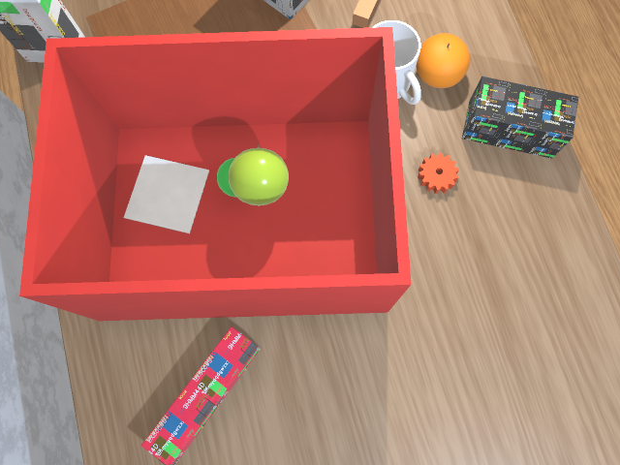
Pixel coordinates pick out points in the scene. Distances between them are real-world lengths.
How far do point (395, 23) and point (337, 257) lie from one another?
1.114ft

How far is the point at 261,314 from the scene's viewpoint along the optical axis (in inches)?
30.95

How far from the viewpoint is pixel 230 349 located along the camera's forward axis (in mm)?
757

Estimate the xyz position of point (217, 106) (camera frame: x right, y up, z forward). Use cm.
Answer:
(-13.0, 17.7, 81.9)

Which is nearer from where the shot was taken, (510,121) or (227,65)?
(227,65)

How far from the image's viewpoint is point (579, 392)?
0.771m

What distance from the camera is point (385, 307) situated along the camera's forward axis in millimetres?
754

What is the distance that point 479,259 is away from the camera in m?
0.821

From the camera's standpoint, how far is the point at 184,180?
2.806 feet

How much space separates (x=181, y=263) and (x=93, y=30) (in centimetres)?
41.3

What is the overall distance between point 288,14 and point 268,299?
1.606 feet

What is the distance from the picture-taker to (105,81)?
0.748 meters

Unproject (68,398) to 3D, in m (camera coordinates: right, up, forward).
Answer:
(-0.506, -0.347, 1.221)

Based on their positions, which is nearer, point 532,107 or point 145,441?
point 145,441

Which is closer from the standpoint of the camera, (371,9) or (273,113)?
(273,113)

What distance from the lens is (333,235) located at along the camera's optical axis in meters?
0.831

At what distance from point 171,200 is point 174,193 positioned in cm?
1.1
